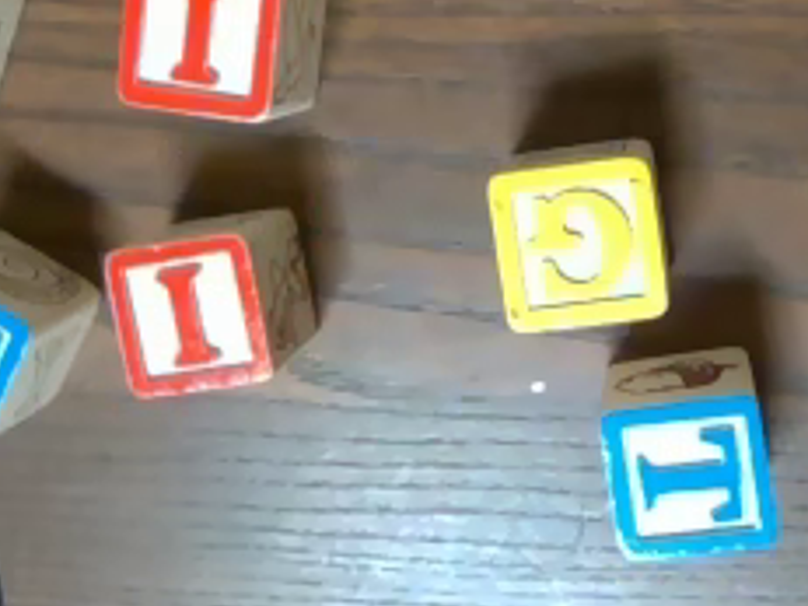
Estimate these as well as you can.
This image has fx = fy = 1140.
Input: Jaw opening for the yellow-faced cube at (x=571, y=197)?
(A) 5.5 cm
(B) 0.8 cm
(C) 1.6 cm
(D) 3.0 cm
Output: D
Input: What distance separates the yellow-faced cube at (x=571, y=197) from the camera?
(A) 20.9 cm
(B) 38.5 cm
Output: A
